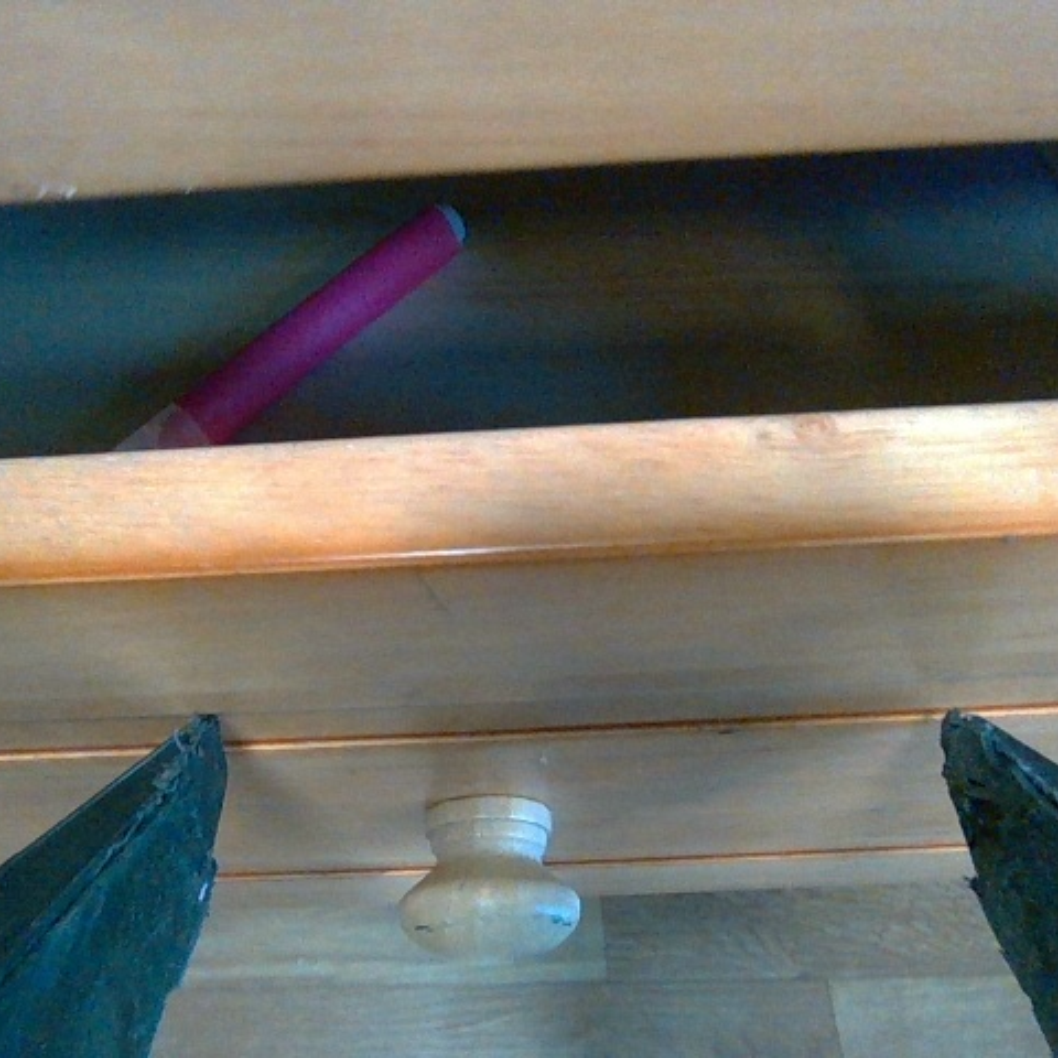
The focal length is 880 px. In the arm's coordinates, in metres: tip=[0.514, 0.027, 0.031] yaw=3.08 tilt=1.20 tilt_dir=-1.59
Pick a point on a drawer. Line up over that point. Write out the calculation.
Drawer: at (501, 497)
Spot straight below the gripper: (570, 736)
Gap right in the image ≈ -0.004 m
Gap up in the image ≈ 0.001 m
Image right, in the arm's axes = (cos(yaw), sin(yaw)) = (cos(3.08), sin(3.08)) = (-0.998, 0.062)
Image up, in the arm's axes = (-sin(yaw), cos(yaw)) = (-0.062, -0.998)
Move = gap right × image right + gap up × image up = -0.004 × (-0.998, 0.062) + 0.001 × (-0.062, -0.998) = (0.004, -0.001) m
New position = tip + move = (0.514, 0.027) + (0.004, -0.001) = (0.518, 0.026) m
Distance to move = √(0.004² + (-0.001)²) = 0.004 m
Lined up already (within 0.02 m)? 0.004 < 0.02, so yes
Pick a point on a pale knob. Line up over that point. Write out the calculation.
Pale knob: at (490, 876)
Spot straight below the gripper: (570, 736)
Gap right in the image ≈ -0.010 m
Gap up in the image ≈ -0.012 m
Image right, in the arm's axes = (cos(yaw), sin(yaw)) = (cos(3.08), sin(3.08)) = (-0.998, 0.062)
Image up, in the arm's axes = (-sin(yaw), cos(yaw)) = (-0.062, -0.998)
Move = gap right × image right + gap up × image up = -0.010 × (-0.998, 0.062) + (-0.012) × (-0.062, -0.998) = (0.011, 0.011) m
New position = tip + move = (0.514, 0.027) + (0.011, 0.011) = (0.525, 0.038) m
Distance to move = √(0.011² + 0.011²) = 0.016 m
Lined up already (within 0.02 m)? 0.016 < 0.02, so yes
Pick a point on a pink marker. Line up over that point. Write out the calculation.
Pink marker: at (314, 327)
Spot straight below the gripper: (570, 736)
Gap right in the image ≈ -0.060 m
Gap up in the image ≈ 0.131 m
Image right, in the arm's axes = (cos(yaw), sin(yaw)) = (cos(3.08), sin(3.08)) = (-0.998, 0.062)
Image up, in the arm's axes = (-sin(yaw), cos(yaw)) = (-0.062, -0.998)
Move = gap right × image right + gap up × image up = -0.060 × (-0.998, 0.062) + 0.131 × (-0.062, -0.998) = (0.052, -0.134) m
New position = tip + move = (0.514, 0.027) + (0.052, -0.134) = (0.566, -0.107) m
Distance to move = √(0.052² + (-0.134)²) = 0.144 m
Lined up already (within 0.02 m)? 0.144 ≥ 0.02, so no
